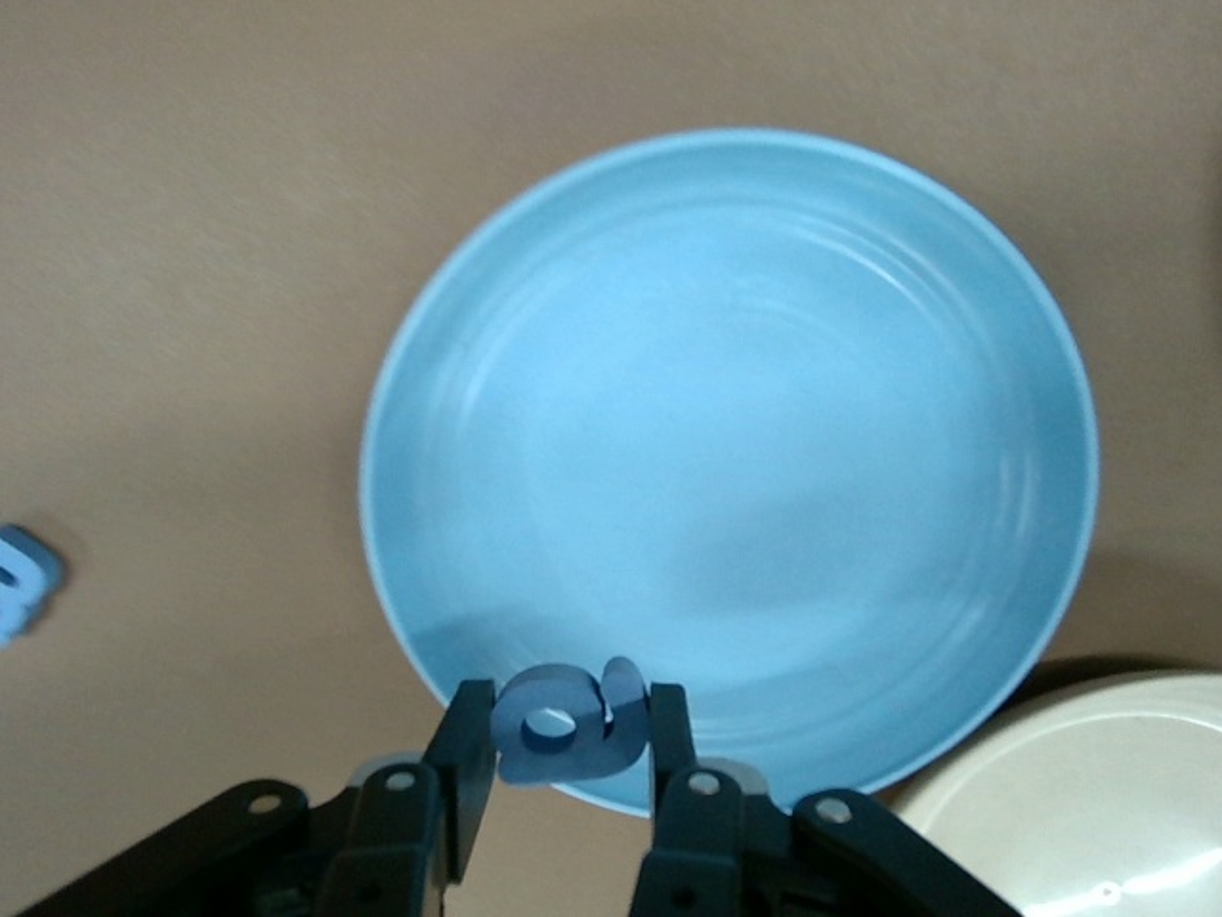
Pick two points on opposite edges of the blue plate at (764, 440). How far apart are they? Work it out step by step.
Real size ≈ 19.1 cm
Edge pixels: (391, 347), (1086, 556)
Size in the image = √((1086 - 391)² + (556 - 347)²) = 726 px
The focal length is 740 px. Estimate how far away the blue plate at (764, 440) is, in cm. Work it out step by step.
Depth = focal length · real size / size in the image = 740 · 19.1 / 726 = 19.5 cm
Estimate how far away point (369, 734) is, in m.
0.252
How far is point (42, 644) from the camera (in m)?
0.245
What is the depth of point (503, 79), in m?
0.194
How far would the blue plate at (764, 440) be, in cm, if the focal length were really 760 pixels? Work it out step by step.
Depth = focal length · real size / size in the image = 760 · 19.1 / 726 = 20.0 cm
